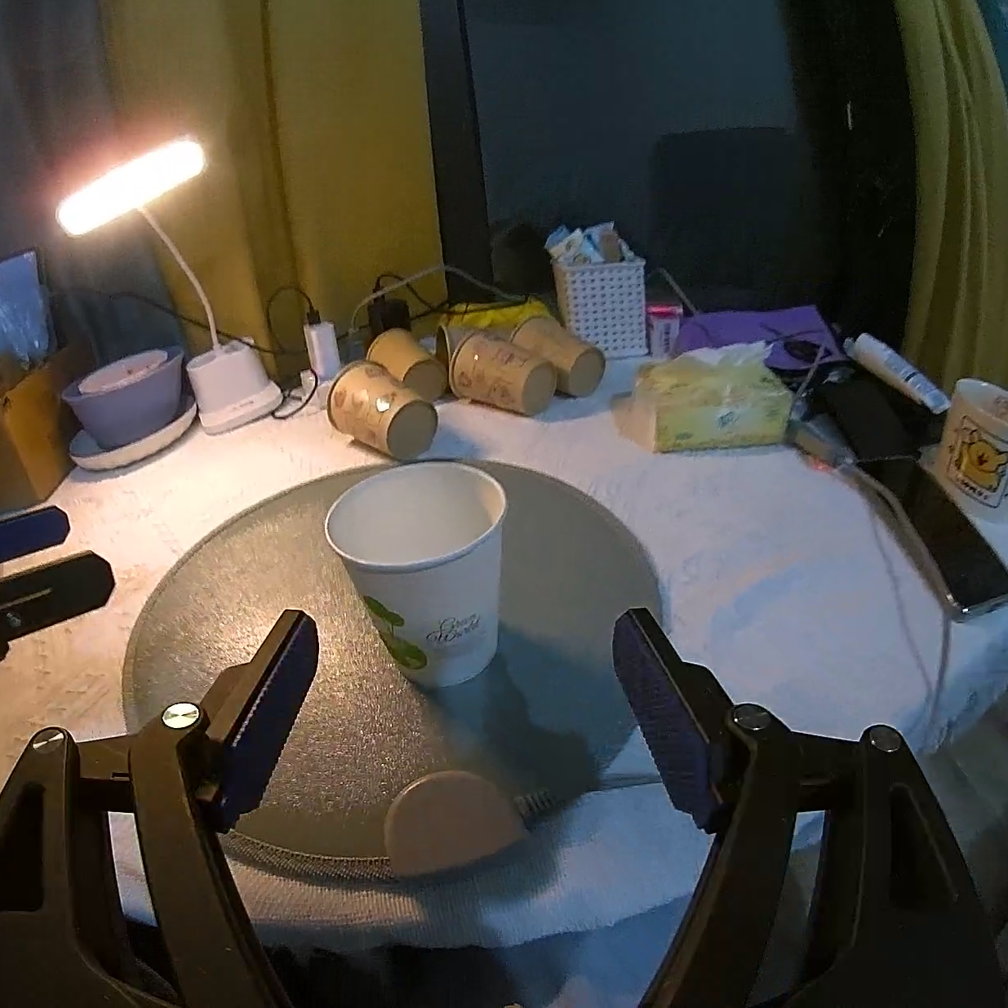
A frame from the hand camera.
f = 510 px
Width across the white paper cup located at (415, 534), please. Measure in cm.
5.9 centimeters
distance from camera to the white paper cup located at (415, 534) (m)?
0.228 meters
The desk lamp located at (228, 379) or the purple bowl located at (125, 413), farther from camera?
the desk lamp
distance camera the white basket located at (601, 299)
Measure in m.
0.529 meters
